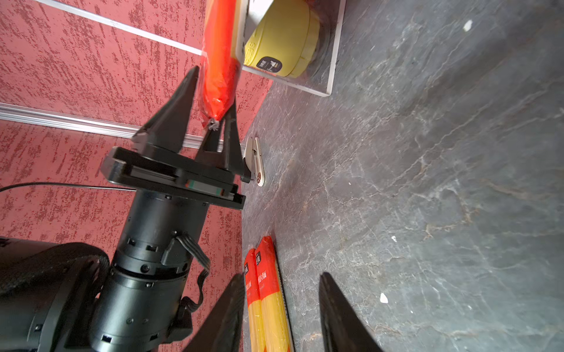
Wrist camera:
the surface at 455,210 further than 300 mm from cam No
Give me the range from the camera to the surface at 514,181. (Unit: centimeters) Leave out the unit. 13.1
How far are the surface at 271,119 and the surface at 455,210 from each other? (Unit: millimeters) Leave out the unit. 431
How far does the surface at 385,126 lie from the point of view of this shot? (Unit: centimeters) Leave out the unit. 22.0
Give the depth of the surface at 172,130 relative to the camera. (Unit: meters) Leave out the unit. 0.136
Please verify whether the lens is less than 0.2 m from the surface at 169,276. Yes
